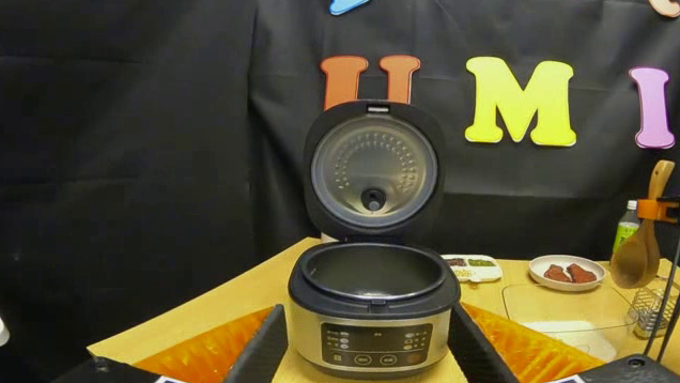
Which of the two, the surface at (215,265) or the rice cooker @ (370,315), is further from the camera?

The surface at (215,265)

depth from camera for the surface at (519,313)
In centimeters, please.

About 52.3 cm

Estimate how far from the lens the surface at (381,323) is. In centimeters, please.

About 33.6 cm

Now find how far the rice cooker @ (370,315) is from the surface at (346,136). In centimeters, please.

About 30.0 cm

